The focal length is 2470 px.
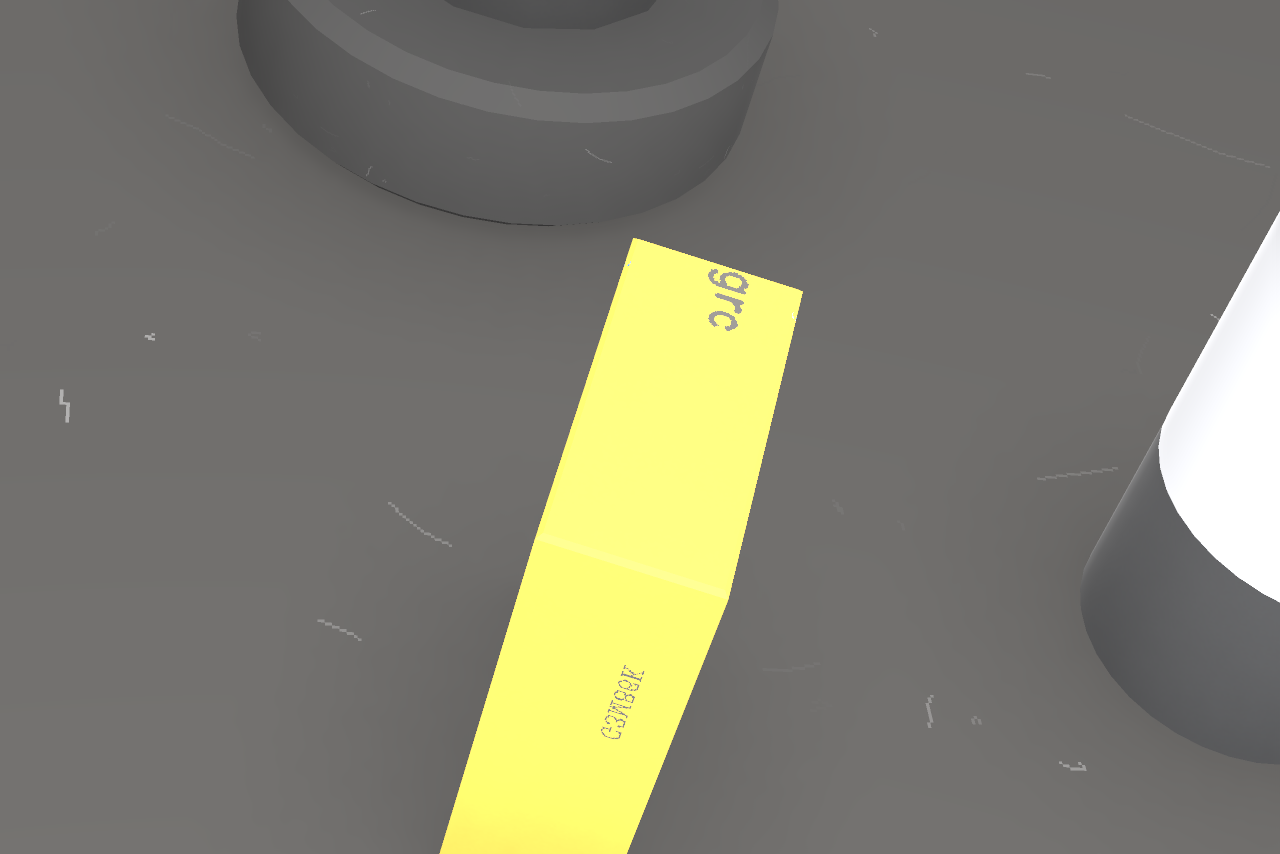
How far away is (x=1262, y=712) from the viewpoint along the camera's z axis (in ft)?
1.43

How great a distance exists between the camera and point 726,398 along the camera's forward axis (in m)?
0.36

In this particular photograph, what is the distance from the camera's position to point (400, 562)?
0.43 meters

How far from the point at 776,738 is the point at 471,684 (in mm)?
53

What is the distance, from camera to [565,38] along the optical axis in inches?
19.21

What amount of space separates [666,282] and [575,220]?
0.424ft

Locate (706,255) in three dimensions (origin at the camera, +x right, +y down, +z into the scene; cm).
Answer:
(1.4, -3.5, 50.7)

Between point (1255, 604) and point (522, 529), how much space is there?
0.422ft

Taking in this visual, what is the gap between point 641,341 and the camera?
14.22 inches

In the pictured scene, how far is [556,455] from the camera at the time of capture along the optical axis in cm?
45.9

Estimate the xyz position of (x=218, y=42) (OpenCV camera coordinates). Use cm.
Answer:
(-8.8, -8.0, 51.8)

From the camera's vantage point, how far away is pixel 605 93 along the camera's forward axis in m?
0.48

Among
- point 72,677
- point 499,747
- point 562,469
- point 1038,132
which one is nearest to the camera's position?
point 562,469

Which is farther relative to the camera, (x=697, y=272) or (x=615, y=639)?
(x=697, y=272)

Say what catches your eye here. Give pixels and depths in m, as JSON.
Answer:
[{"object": "box", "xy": [628, 560], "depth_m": 0.332}]

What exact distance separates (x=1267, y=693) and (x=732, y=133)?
16.4 cm

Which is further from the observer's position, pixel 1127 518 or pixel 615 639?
pixel 1127 518

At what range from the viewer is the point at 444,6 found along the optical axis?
1.595ft
